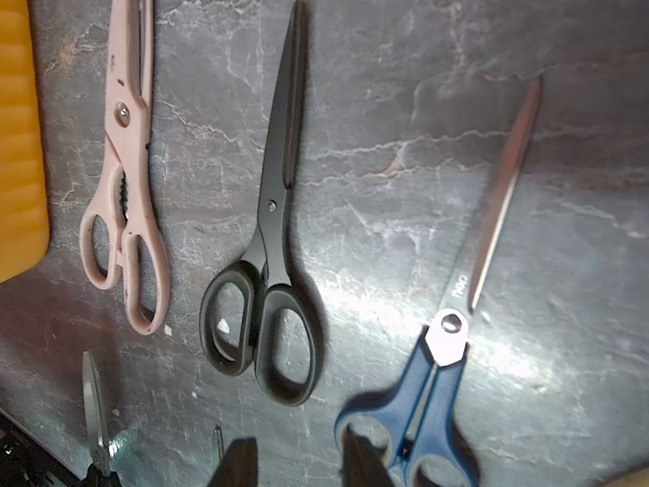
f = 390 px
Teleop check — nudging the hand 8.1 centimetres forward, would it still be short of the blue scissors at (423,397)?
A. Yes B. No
B.
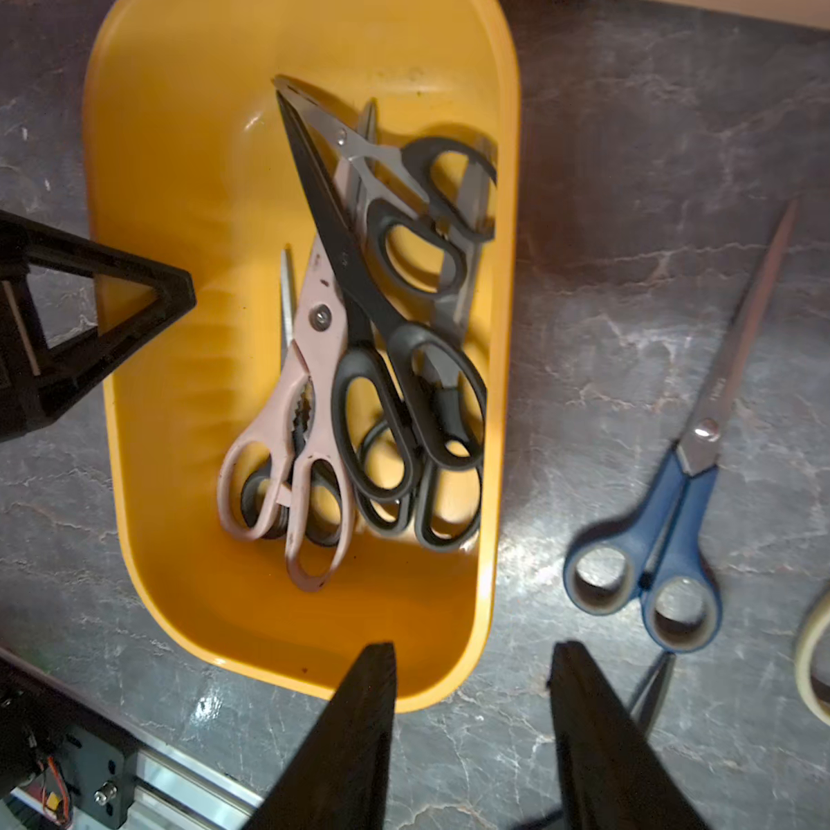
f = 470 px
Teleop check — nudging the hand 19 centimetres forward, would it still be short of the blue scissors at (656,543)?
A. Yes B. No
B.
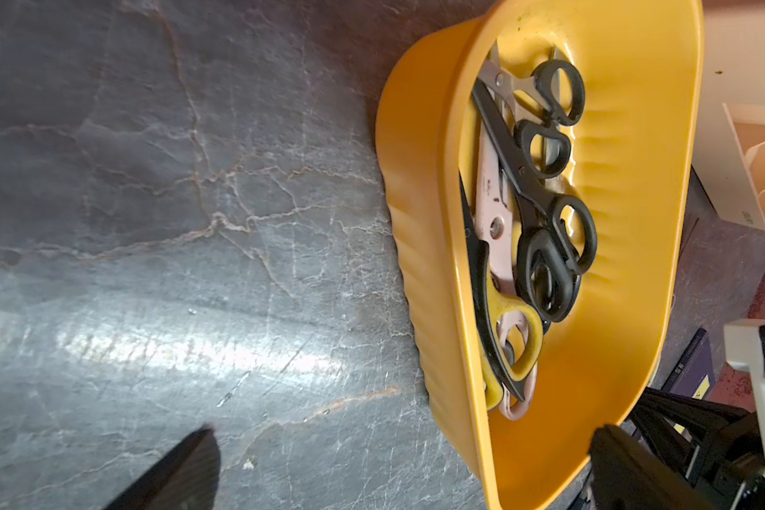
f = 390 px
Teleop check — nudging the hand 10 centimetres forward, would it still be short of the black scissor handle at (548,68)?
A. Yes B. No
A.
